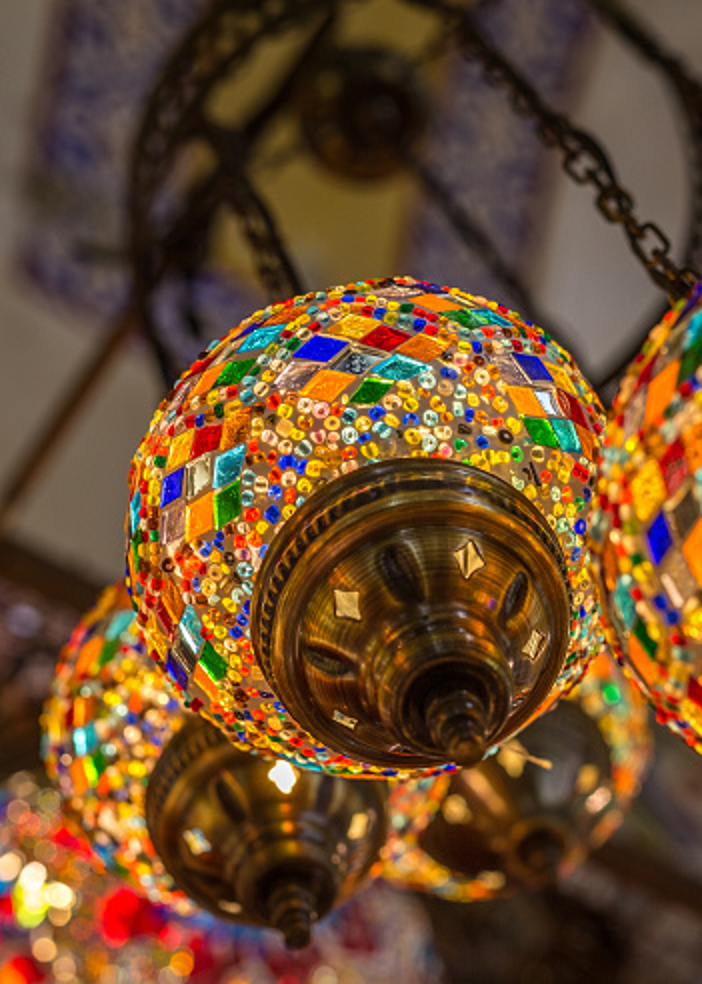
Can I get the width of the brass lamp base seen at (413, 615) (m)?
around 0.100 m
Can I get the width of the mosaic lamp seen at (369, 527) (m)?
around 0.159 m
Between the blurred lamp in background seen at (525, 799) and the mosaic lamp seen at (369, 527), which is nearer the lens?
the mosaic lamp
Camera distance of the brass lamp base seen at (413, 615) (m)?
around 0.542 m
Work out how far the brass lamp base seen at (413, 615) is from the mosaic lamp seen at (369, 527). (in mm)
around 31 mm
